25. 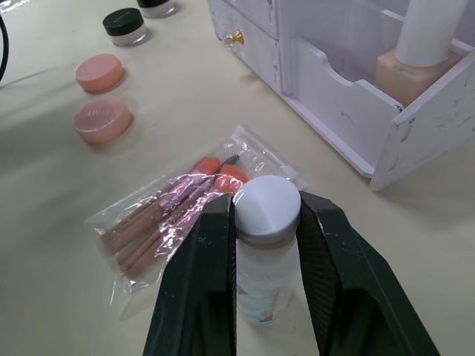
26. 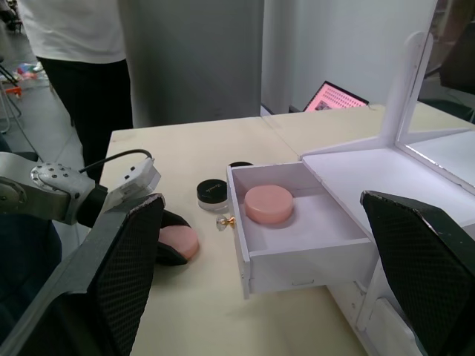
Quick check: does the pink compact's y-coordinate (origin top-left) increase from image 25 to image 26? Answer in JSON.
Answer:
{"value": "yes"}
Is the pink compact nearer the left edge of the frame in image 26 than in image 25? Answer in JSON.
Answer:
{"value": "no"}
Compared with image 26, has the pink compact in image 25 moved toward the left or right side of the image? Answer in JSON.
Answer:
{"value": "left"}
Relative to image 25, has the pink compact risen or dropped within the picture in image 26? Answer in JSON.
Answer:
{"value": "dropped"}
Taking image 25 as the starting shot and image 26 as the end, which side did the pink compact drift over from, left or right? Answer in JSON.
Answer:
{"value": "left"}
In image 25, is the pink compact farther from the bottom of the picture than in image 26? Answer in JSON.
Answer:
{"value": "yes"}
